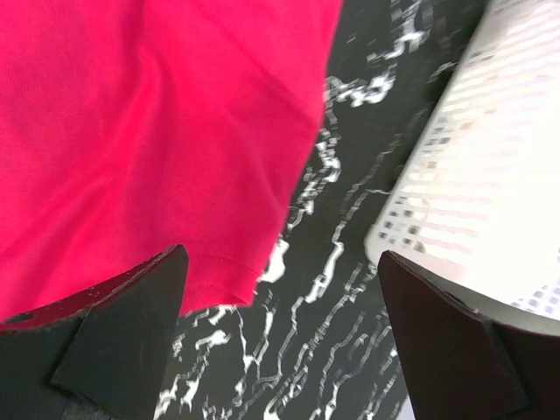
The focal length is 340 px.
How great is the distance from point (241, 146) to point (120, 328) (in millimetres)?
123

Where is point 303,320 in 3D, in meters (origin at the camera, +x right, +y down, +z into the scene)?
(0.015, 0.082, 0.264)

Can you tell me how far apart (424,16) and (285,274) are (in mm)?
224

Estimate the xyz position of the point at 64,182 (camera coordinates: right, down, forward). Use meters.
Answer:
(-0.101, -0.014, 0.156)

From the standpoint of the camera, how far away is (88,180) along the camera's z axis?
16.0cm

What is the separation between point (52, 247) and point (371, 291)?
240 millimetres

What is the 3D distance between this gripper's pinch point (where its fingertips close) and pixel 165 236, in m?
0.07

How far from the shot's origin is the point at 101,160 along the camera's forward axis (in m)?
0.16

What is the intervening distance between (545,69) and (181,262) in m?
0.25

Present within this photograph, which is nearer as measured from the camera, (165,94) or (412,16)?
(165,94)

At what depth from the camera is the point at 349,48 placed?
23.0 cm

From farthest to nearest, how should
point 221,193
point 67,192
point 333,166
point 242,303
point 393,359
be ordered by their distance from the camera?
point 393,359 > point 333,166 > point 242,303 > point 221,193 > point 67,192

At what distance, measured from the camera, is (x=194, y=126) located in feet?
0.58

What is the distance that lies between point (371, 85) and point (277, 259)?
0.14 metres

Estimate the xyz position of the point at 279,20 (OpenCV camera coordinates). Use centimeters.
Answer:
(-0.2, -10.1, 17.7)

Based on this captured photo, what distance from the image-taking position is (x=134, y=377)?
9.9 cm

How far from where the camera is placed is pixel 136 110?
166mm

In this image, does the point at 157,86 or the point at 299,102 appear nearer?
the point at 157,86

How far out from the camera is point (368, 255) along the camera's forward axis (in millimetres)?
276

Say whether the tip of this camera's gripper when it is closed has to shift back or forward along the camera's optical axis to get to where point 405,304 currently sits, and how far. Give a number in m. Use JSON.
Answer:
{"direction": "back", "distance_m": 0.032}

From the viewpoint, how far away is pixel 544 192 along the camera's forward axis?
304mm

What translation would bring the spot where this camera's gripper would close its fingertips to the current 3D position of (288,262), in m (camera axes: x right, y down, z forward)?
(0.005, 0.015, 0.094)

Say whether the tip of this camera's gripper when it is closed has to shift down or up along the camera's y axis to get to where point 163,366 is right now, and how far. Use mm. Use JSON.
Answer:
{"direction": "down", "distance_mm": 36}

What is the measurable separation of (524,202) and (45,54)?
35.3 centimetres

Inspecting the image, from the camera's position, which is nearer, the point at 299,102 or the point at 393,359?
the point at 299,102

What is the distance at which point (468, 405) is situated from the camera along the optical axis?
0.256 ft

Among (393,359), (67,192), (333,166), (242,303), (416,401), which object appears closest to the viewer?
(416,401)
